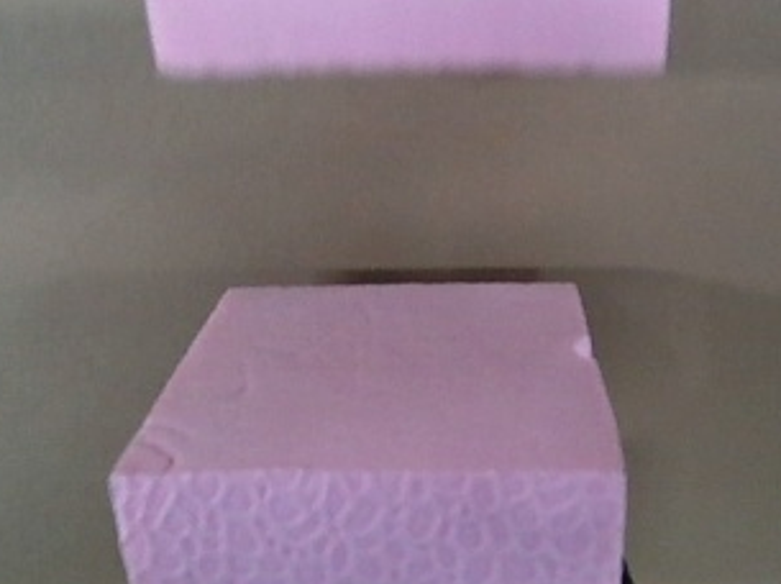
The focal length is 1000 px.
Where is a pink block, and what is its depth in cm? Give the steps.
Position in the image: (370, 480)
Edge pixels: (126, 568), (620, 568)
Span in the image = 620 - 126 = 494 px
Real span ≈ 5.8 cm
Depth = focal length · real span / span in the image = 1000 · 5.8 / 494 = 11.7 cm
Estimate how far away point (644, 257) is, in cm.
18.2
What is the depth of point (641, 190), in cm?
17.7
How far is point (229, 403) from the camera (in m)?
0.127
